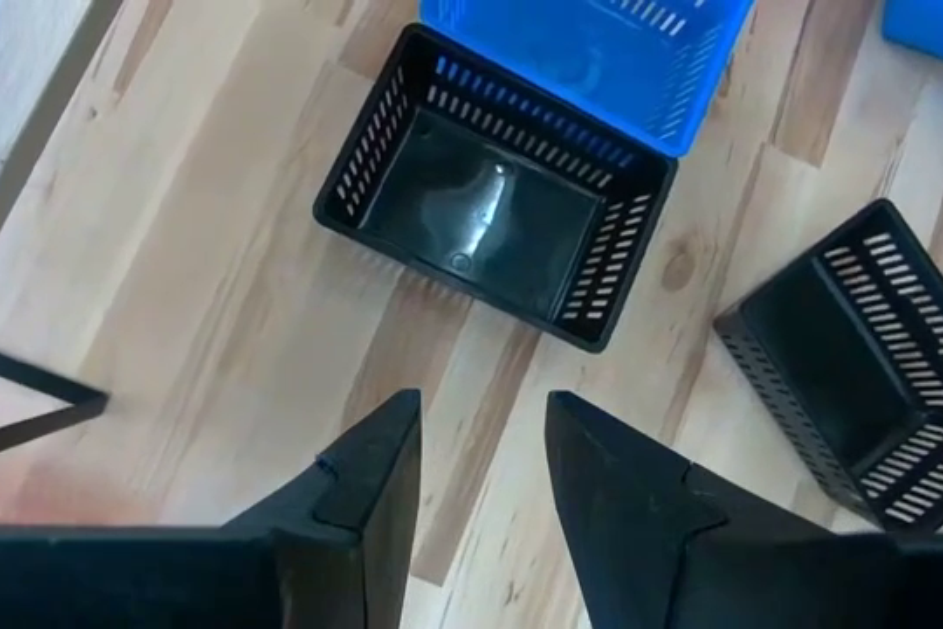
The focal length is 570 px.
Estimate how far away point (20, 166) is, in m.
0.168
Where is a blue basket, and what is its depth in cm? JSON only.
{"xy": [626, 55], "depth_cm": 35.0}
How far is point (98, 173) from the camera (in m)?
0.306
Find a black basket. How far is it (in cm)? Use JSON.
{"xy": [486, 184], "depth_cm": 33.3}
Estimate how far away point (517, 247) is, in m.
0.333
